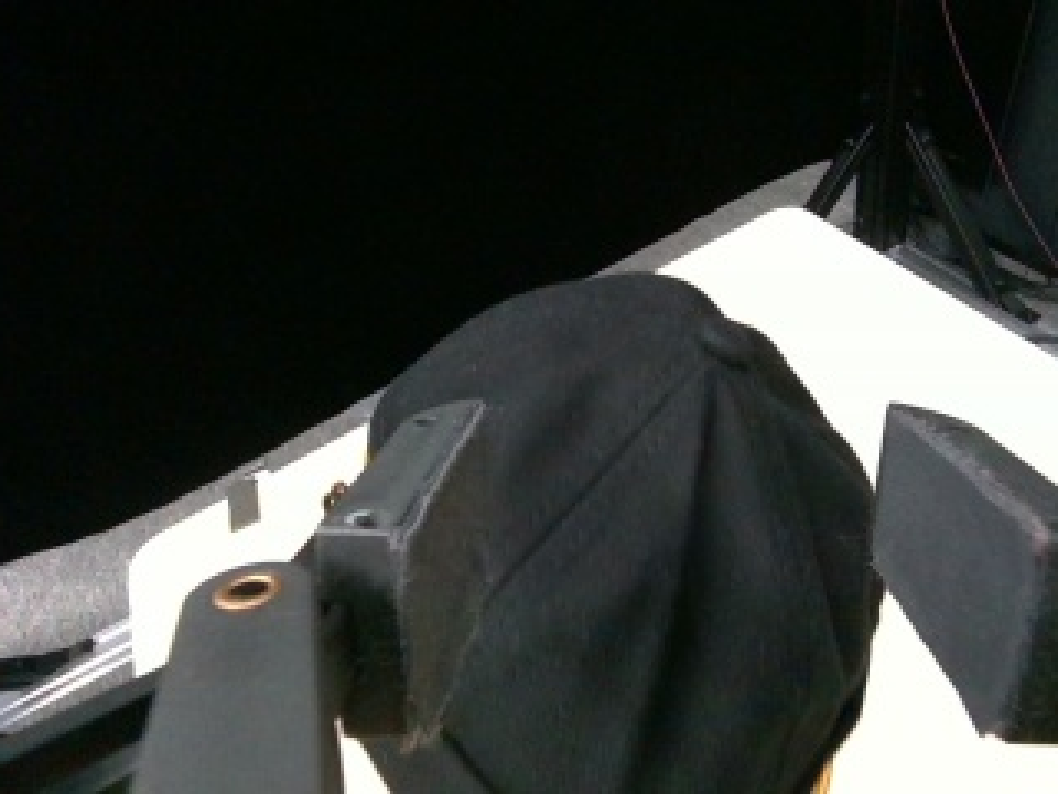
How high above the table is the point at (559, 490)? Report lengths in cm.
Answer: about 24.8 centimeters
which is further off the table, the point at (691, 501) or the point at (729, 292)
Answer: the point at (691, 501)
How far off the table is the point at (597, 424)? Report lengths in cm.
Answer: about 25.2 centimeters
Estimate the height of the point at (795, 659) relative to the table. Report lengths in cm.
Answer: about 21.1 centimeters
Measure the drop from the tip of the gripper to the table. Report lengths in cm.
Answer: about 29.1 centimeters
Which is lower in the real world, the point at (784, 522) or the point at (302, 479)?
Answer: the point at (302, 479)
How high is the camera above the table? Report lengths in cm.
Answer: about 37.7 centimeters
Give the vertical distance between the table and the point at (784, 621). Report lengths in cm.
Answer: about 21.8 centimeters
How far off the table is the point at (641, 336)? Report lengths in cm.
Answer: about 25.5 centimeters
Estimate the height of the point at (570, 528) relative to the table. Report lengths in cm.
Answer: about 24.5 centimeters
